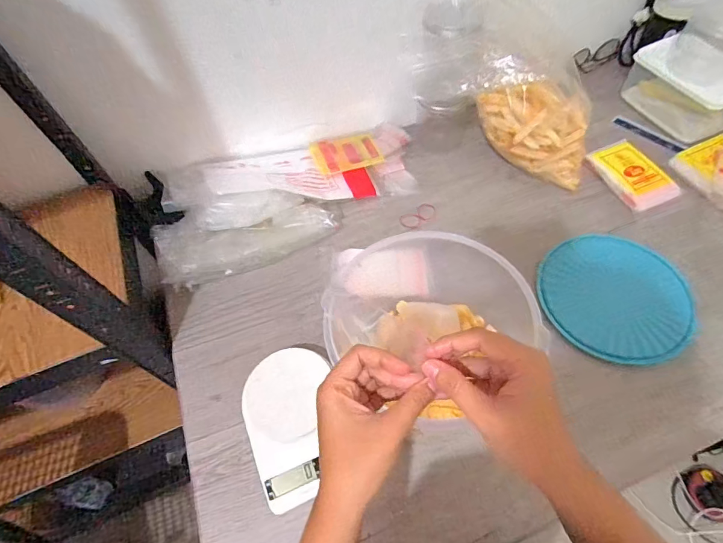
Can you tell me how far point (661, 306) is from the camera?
566 millimetres

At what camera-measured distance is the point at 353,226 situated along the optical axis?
0.718 m

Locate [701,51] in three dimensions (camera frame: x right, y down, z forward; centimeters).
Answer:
(61.6, -39.8, 74.0)

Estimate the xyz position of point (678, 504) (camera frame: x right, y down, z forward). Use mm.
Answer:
(822, 602, 1058)

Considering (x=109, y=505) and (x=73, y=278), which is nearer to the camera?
(x=73, y=278)

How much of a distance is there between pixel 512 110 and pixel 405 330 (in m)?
0.424

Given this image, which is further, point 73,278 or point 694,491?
point 694,491

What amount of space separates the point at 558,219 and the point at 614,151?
0.175 m

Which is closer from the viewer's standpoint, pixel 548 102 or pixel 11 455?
pixel 548 102

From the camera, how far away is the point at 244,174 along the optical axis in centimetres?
70.4

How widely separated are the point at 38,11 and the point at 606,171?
0.858 metres

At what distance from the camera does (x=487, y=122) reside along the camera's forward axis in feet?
2.304

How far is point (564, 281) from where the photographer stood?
60.1cm

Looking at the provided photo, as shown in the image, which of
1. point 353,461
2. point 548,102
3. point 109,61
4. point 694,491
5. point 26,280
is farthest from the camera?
point 694,491

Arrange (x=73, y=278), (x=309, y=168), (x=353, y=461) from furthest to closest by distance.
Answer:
1. (x=309, y=168)
2. (x=73, y=278)
3. (x=353, y=461)

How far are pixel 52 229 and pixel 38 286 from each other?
0.280 meters

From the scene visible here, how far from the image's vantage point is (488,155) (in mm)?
826

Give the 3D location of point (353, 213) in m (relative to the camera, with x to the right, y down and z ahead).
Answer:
(-0.014, -0.102, 0.725)

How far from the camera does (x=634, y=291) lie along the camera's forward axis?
22.81 inches

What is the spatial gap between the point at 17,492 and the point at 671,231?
4.167 ft

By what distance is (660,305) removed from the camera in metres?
0.567

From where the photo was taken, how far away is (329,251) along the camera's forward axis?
67.2 centimetres

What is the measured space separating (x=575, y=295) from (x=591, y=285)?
28mm
